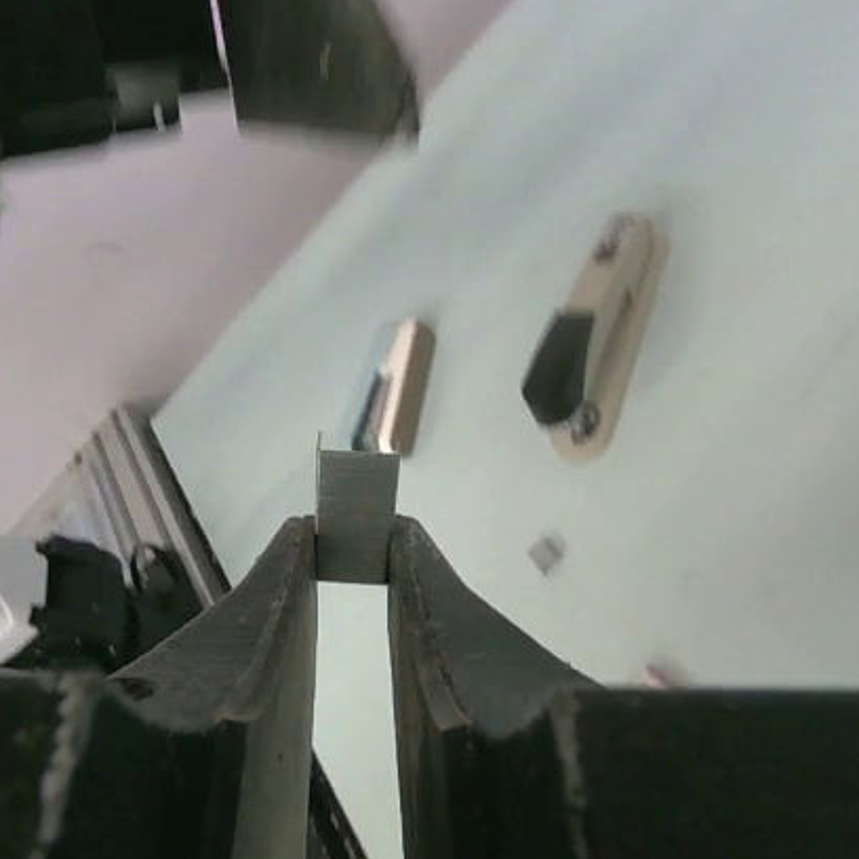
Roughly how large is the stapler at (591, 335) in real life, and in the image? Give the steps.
True span ≈ 14.1 cm
Opposite edges: (555, 446), (632, 214)
Span in the image = √((632 − 555)² + (446 − 214)²) = 244 px
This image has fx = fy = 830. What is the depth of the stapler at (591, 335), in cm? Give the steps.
Distance = focal length × true span / span in the image = 830 × 14.1 / 244 = 48.0 cm
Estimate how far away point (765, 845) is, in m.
0.030
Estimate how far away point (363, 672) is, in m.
0.509
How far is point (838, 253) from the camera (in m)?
0.443
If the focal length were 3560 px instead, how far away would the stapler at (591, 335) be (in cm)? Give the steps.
Distance = focal length × true span / span in the image = 3560 × 14.1 / 244 = 205.7 cm
